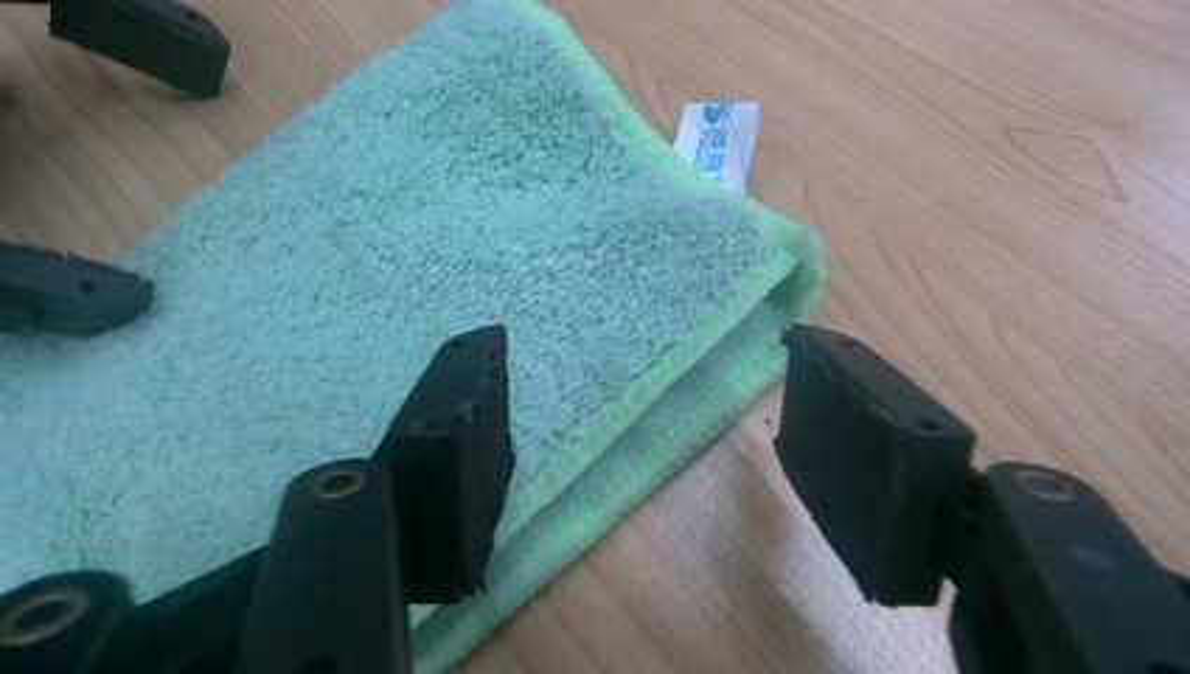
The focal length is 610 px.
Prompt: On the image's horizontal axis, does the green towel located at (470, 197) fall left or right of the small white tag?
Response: left

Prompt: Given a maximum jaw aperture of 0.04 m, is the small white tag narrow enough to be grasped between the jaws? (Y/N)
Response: Y

